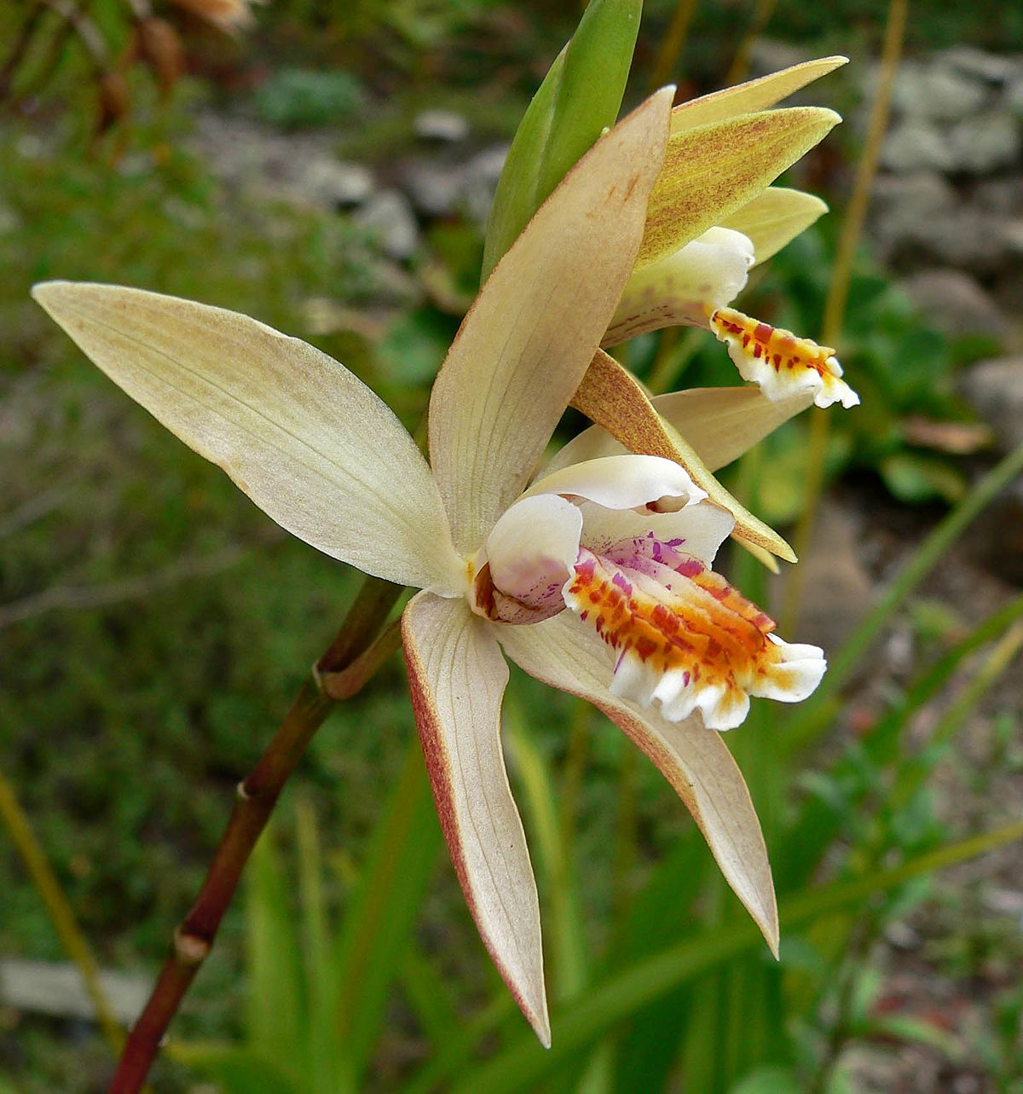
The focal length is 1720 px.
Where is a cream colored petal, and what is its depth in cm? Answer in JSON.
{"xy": [541, 325], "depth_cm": 20.2}
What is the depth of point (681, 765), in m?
0.203
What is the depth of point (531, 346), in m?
0.205
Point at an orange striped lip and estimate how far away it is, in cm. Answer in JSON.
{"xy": [679, 634], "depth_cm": 19.9}
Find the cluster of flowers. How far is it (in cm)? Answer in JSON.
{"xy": [571, 518], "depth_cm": 20.4}
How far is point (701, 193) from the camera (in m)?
0.193
